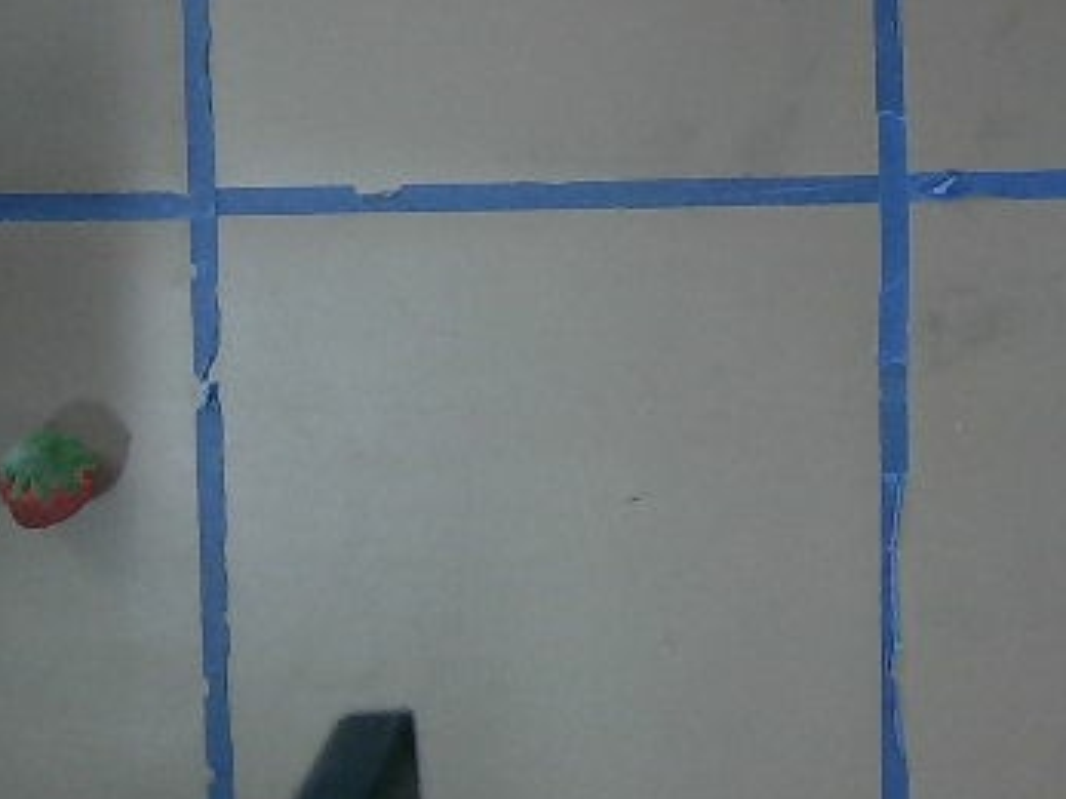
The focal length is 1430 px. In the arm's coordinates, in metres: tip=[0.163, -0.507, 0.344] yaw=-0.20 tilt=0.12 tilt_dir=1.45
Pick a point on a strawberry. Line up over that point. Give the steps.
Strawberry: at (50, 471)
Going straight down, the gripper lands at: (792, 400)
Offset right in the image ≈ -0.253 m
Offset up in the image ≈ -0.018 m
Image right, in the arm's axes = (cos(yaw), sin(yaw)) = (cos(-0.20), sin(-0.20)) = (0.980, -0.199)
Image up, in the arm's axes = (-sin(yaw), cos(yaw)) = (0.199, 0.980)
Move = offset right × image right + offset up × image up = -0.253 × (0.980, -0.199) + (-0.018) × (0.199, 0.980) = (-0.252, 0.033) m
New position = tip + move = (0.163, -0.507) + (-0.252, 0.033) = (-0.089, -0.474) m
Distance to move = √((-0.252)² + 0.033²) = 0.254 m
Lined up before moving (within 0.02 m)? 0.254 ≥ 0.02, so no
